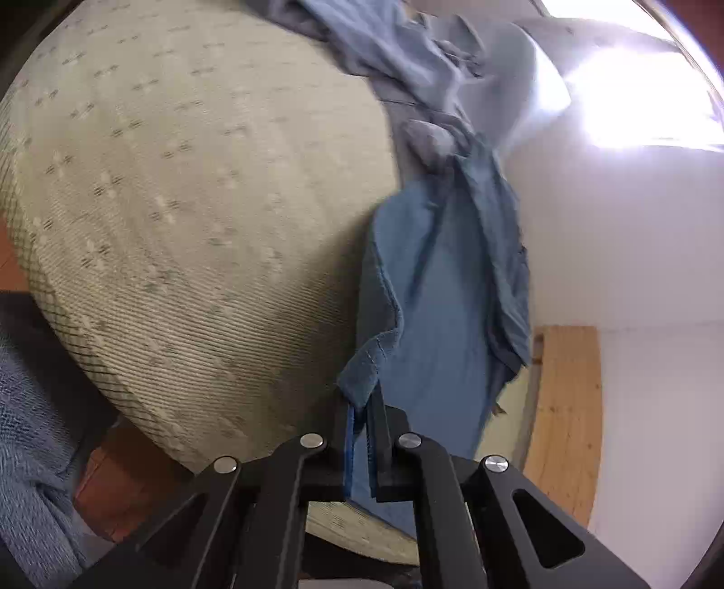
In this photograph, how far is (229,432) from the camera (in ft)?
0.475

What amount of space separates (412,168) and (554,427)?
1.367 m

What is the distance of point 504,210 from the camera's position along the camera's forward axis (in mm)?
499

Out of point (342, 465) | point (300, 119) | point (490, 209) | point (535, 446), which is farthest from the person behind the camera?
point (535, 446)

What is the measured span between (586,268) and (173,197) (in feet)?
5.812

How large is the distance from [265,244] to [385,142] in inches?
8.62

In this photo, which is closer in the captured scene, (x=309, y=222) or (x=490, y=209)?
(x=309, y=222)

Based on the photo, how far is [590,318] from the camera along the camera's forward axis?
1328 mm

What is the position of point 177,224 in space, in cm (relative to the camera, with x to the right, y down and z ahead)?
(-9.9, -4.8, 12.5)

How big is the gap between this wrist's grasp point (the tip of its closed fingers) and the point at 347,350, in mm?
96

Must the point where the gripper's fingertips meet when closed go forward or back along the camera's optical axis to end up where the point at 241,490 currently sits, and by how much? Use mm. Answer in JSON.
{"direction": "back", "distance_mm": 69}

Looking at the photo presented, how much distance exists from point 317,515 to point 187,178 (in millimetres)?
265

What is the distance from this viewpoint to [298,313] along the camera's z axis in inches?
7.50

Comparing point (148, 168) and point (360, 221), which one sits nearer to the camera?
point (148, 168)

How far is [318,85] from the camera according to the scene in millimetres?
206

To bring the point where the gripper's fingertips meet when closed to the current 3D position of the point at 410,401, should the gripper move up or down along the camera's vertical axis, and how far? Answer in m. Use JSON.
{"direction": "down", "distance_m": 0.065}

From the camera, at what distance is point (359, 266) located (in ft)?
0.792

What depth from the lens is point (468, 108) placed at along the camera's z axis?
0.677 metres

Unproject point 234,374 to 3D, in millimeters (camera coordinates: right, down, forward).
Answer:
(-73, 37, 151)

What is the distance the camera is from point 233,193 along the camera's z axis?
0.151 m

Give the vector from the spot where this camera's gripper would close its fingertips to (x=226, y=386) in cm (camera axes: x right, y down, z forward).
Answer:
(-7.7, 0.8, 1.6)

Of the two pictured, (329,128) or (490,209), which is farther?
(490,209)

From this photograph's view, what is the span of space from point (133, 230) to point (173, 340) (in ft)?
0.206

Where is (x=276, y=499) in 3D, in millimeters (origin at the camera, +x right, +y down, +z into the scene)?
(-20, 45, 54)

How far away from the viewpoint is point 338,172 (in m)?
0.225

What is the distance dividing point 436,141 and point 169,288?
36.6 centimetres

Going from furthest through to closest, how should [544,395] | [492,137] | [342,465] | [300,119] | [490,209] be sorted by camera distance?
[544,395], [492,137], [490,209], [300,119], [342,465]
